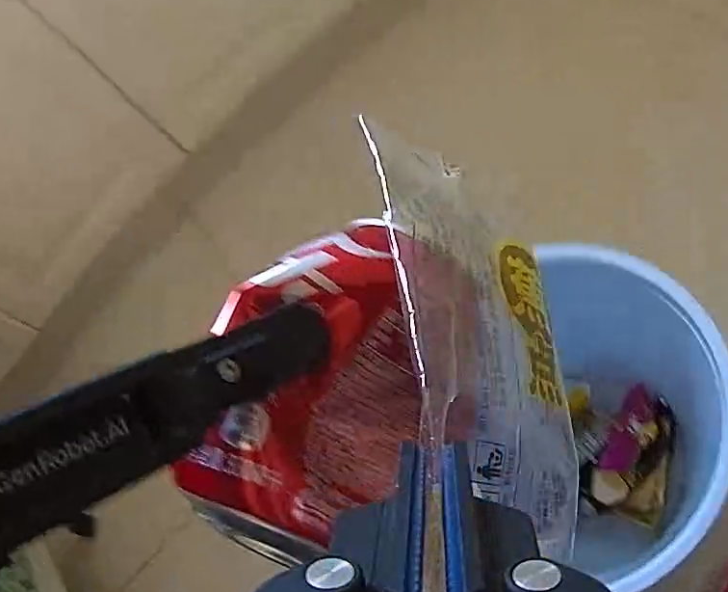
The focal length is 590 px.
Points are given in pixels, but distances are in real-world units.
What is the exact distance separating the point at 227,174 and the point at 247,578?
0.677 meters

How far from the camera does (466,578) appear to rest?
0.079 metres

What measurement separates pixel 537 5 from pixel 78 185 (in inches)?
32.02

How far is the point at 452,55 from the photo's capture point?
0.923 m

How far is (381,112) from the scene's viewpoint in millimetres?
932

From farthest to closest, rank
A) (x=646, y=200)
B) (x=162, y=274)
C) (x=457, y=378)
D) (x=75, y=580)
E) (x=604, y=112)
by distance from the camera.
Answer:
(x=162, y=274), (x=75, y=580), (x=604, y=112), (x=646, y=200), (x=457, y=378)

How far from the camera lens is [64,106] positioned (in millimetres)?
785

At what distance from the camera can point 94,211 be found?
924mm

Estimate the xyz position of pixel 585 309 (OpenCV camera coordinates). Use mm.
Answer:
(168, 10, 432)

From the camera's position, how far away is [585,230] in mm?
687

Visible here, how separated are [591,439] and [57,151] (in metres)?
0.840

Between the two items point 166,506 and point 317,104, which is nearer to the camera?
point 166,506

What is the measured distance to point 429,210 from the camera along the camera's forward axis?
16.5cm

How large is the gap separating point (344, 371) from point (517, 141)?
0.707m

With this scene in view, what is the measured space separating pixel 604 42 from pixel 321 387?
85.3cm

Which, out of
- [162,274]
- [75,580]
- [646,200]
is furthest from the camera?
[162,274]

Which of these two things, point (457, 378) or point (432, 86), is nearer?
point (457, 378)

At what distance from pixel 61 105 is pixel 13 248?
0.251 metres

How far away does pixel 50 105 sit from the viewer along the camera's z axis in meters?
0.770

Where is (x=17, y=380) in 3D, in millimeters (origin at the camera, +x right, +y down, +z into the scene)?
(-674, 155, 1002)

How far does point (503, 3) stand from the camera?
93.2 centimetres

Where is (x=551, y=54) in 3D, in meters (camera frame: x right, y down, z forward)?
(0.280, -0.375, 0.832)
